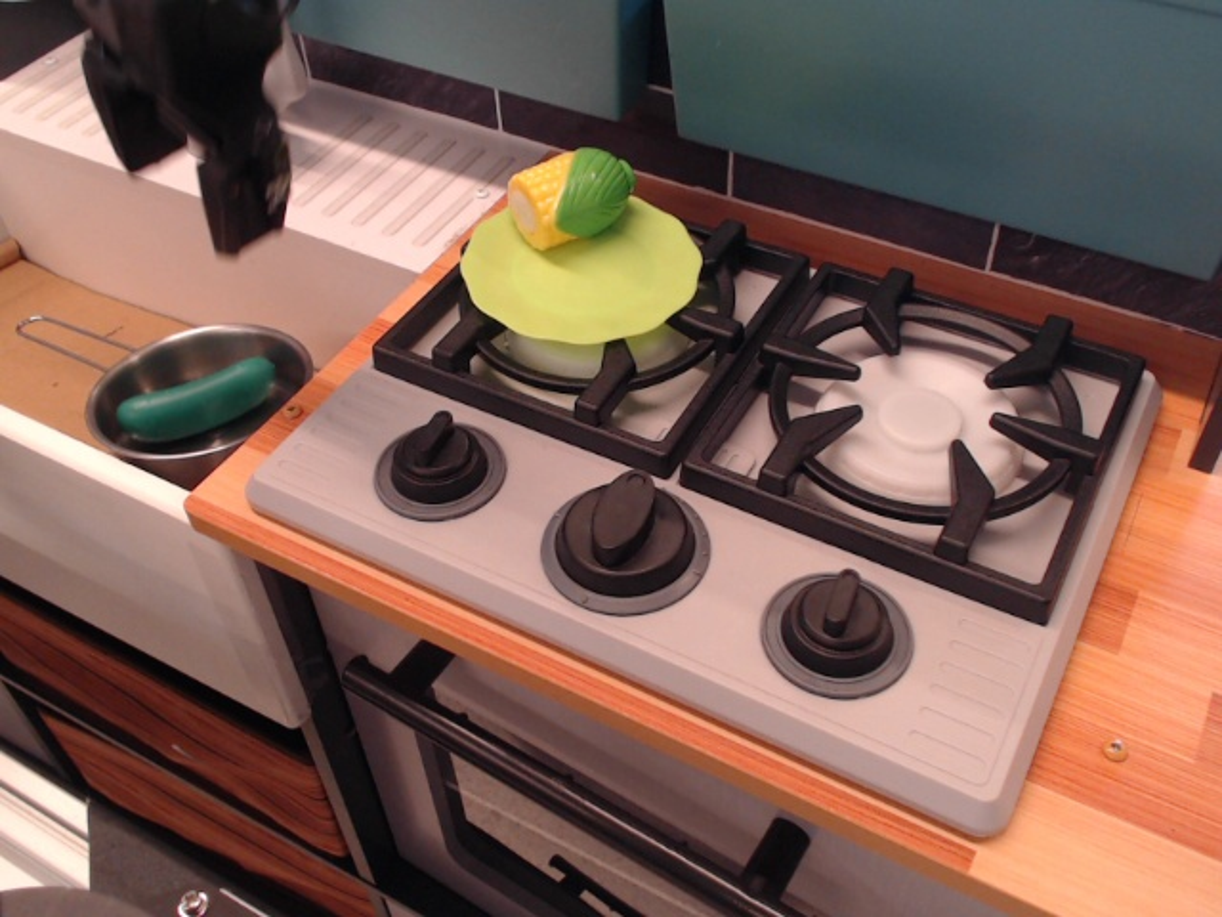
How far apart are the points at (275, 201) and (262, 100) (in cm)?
3.3
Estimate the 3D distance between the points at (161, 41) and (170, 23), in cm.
0.6
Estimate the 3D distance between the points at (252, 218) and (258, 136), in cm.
5.2
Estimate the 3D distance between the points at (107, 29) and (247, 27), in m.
0.051
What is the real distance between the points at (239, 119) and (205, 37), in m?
0.027
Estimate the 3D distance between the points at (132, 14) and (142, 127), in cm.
9.6
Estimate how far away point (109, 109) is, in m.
0.421
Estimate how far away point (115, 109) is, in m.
0.418
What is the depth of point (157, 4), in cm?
34.2
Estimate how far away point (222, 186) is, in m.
0.388
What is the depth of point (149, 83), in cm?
38.3
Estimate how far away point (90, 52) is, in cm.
40.5
